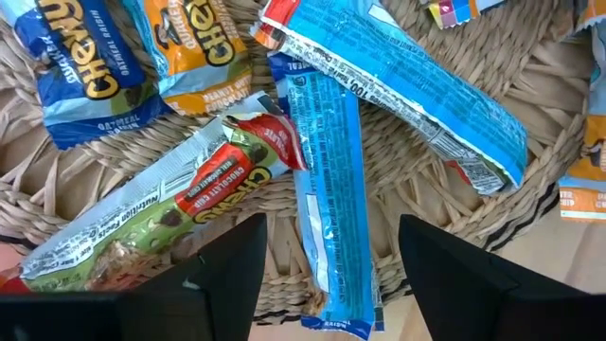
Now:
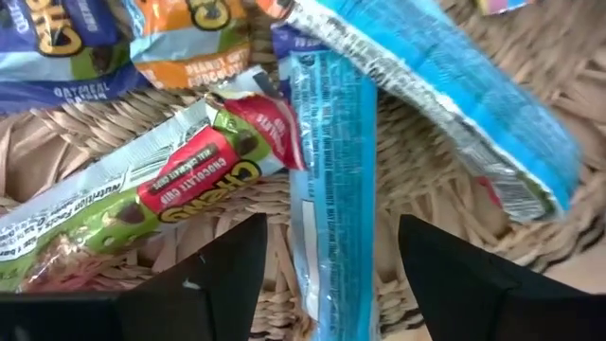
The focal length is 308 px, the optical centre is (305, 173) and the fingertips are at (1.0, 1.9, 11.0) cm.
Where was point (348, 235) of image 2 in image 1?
[347, 219]
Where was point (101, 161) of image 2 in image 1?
[135, 179]
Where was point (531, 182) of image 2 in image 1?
[489, 161]
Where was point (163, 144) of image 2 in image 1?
[188, 159]
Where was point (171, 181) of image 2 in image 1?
[202, 189]
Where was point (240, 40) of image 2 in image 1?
[243, 69]
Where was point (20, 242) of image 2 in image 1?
[76, 252]
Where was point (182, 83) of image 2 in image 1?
[201, 110]
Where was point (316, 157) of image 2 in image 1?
[315, 158]
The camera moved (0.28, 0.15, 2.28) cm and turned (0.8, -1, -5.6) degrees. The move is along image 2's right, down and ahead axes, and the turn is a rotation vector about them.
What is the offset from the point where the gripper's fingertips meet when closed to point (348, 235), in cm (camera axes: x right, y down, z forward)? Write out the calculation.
In image 1: (347, 219)
Lens distortion: small
Corrected for the turn = (347, 219) rotated by (-0.8, 1, 5.6) degrees = (348, 228)
Parallax in y = 228 - 235 = -7 px, too small to triangulate
Depth by eye ≈ 10.1 cm
Right of the camera = (x - centre x) · depth / focal length = (348 - 305) · 10.1 / 308 = 1.4 cm
Down from the camera = (y - centre y) · depth / focal length = (235 - 173) · 10.1 / 308 = 2.0 cm
From the fingertips = (right, down, depth) - fingertips = (1.4, 2.0, 10.1) - (1.0, 1.9, 11.0) = (0.4, 0.1, -0.9) cm
Between the fingers? yes
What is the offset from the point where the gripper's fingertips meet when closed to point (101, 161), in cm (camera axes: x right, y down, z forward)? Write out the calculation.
In image 1: (135, 179)
Lens distortion: small
Corrected for the turn = (135, 179) rotated by (-0.8, 1, 5.6) degrees = (142, 167)
Parallax in x = 142 - 101 = 41 px
Pixels from centre = 142 - 305 = -163 px
Depth = (focal length · move right - pixels from centre · move ahead) / parallax = (308 · 0.28 - (-163) · 2.28) / 41 = (86.24 - (-371.64)) / 41 = 457.88 / 41 = 11.2 cm
Right of the camera = (x - centre x) · depth / focal length = (101 - 305) · 11.2 / 308 = -7.4 cm
Down from the camera = (y - centre y) · depth / focal length = (161 - 173) · 11.2 / 308 = -0.4 cm
From the fingertips = (right, down, depth) - fingertips = (-7.4, -0.4, 11.2) - (1.0, 1.9, 11.0) = (-8.4, -2.3, 0.2) cm
Between the fingers? no
